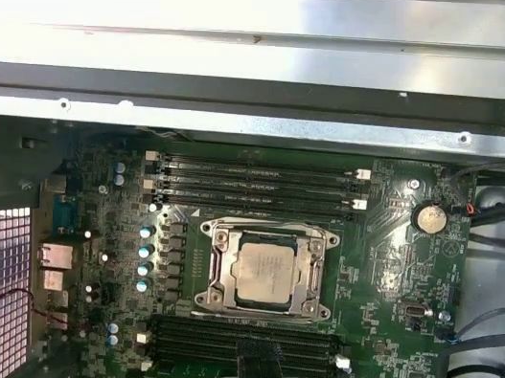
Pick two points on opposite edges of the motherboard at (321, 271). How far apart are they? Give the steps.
Actual size ≈ 29.4 cm
Endpoints: (78, 278), (462, 267)
Size in pixels = √((462 − 78)² + (278 − 267)²) = 384 px
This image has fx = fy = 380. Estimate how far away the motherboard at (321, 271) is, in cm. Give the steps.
Depth = focal length × actual size / size in pixels = 380 × 29.4 / 384 = 29.1 cm
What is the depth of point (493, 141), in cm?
12.5
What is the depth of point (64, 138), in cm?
24.1
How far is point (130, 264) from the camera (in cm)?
29.7
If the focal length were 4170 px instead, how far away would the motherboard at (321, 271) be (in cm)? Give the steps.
Depth = focal length × actual size / size in pixels = 4170 × 29.4 / 384 = 319.3 cm
